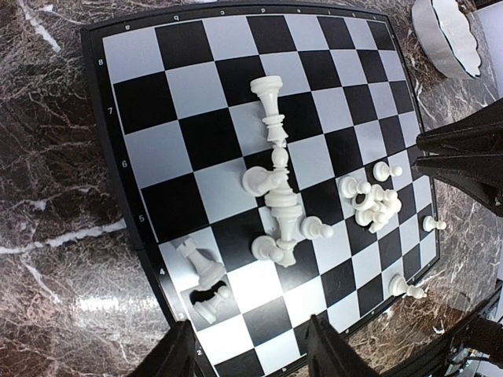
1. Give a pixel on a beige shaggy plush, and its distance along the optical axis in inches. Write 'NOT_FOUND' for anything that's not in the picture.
NOT_FOUND
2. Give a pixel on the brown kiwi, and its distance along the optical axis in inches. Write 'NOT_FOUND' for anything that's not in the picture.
NOT_FOUND
